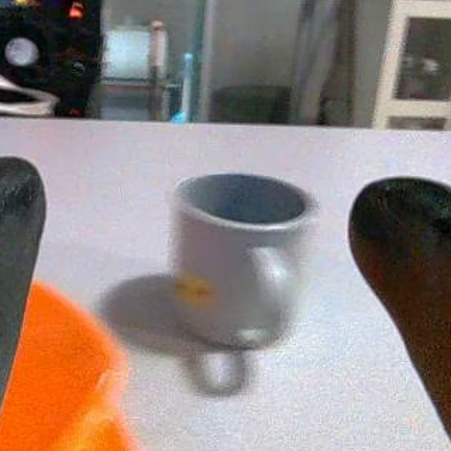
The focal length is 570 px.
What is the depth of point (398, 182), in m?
0.091
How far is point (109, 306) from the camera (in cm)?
35.1
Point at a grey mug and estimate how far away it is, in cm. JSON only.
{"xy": [236, 257], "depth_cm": 29.9}
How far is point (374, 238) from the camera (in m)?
0.096
